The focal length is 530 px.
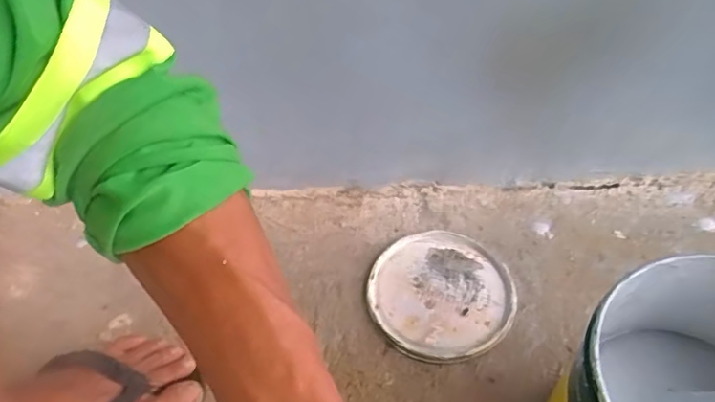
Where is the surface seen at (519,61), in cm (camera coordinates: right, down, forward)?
(14.2, -12.2, 46.8)

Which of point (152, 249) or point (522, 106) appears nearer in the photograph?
point (152, 249)

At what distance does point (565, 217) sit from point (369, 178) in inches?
9.26

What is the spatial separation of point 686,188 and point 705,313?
0.297 m

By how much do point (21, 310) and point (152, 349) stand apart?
0.185 metres

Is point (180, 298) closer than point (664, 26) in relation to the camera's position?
Yes

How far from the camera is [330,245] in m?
0.624

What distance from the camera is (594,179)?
640 millimetres

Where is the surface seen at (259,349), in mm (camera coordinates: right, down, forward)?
(-42, 63, 227)

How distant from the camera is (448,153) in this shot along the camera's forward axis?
600 millimetres

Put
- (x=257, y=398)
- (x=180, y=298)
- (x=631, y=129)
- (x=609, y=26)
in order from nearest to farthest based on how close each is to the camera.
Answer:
(x=257, y=398) < (x=180, y=298) < (x=609, y=26) < (x=631, y=129)

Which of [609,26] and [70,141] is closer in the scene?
[70,141]

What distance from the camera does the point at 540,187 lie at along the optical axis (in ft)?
2.110

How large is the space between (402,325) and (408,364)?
1.53 inches

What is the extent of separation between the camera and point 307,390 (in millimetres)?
221

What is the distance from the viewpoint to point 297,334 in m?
0.232

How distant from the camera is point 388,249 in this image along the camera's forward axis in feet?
1.978

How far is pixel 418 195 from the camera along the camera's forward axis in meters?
0.653

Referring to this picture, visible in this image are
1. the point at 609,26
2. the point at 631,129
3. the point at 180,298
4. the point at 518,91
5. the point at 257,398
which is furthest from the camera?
the point at 631,129

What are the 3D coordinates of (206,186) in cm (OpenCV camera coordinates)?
(-7.0, -0.7, 24.8)

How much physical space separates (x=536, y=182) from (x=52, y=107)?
537 mm

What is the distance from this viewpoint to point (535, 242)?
609mm

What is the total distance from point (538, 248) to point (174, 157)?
463mm
